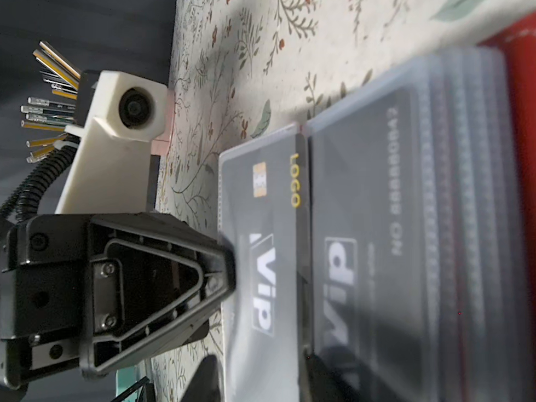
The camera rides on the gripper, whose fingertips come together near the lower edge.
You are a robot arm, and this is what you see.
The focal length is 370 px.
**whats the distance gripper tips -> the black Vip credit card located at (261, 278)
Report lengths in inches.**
roughly 1.2 inches

